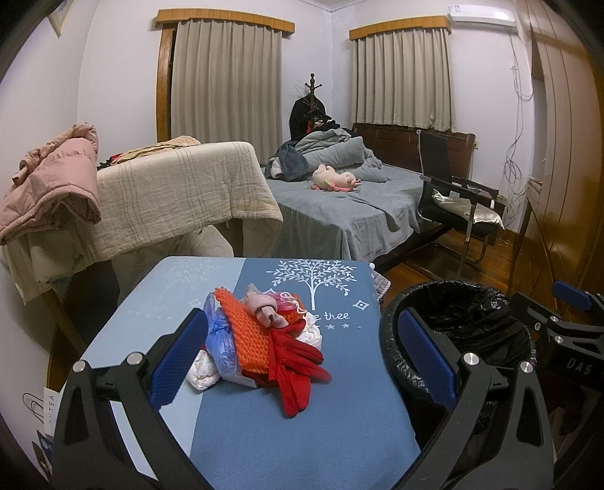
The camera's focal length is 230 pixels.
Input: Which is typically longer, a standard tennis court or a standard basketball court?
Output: A standard basketball court is typically longer than a standard tennis court.
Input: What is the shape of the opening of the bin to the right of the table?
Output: The opening of the bin is round.
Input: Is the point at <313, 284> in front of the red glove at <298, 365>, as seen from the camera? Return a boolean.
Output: False
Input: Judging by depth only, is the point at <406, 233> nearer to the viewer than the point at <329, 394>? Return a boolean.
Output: False
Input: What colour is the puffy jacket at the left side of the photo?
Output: The puffy jacket is pink.
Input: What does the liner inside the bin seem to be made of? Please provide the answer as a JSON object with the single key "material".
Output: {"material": "plastic"}
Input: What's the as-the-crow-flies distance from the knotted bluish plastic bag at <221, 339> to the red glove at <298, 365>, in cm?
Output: roughly 11 centimetres
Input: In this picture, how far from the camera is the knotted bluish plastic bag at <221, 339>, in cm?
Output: Roughly 28 centimetres from the viewpoint.
